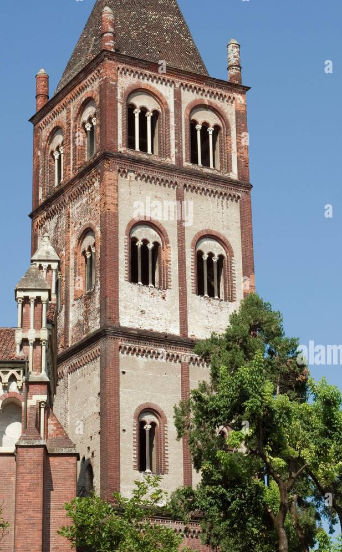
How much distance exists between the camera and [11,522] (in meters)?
29.0

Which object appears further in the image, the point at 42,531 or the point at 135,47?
the point at 135,47

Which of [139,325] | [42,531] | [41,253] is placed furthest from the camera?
[139,325]

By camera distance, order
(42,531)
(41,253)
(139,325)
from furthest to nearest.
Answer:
1. (139,325)
2. (41,253)
3. (42,531)

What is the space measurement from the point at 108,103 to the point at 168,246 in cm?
630

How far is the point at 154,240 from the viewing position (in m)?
46.2

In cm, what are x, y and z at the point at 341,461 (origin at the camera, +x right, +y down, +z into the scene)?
(409, 443, 2847)

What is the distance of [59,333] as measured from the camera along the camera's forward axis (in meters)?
47.0

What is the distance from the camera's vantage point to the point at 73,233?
4769cm

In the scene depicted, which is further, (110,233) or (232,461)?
(110,233)

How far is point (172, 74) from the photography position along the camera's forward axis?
1939 inches

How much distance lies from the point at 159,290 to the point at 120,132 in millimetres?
6701

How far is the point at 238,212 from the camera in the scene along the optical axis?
48.7 meters

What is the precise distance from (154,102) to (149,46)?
9.61 ft

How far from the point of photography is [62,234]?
48.7 meters

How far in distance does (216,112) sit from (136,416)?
1468cm

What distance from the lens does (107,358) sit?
140ft

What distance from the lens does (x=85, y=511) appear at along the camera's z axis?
98.6 ft

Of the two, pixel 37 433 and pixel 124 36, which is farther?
pixel 124 36

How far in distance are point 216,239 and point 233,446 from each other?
19.7 meters

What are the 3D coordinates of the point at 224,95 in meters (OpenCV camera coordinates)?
(2.32, -7.79, 50.70)

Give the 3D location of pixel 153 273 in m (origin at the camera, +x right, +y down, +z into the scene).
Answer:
(-0.69, -0.09, 45.83)

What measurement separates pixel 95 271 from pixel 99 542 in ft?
54.9
